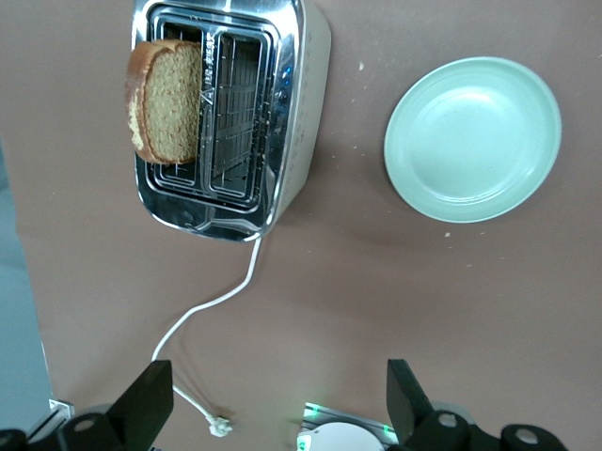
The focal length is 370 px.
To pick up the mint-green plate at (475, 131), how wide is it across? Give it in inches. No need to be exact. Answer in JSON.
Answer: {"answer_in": 8}
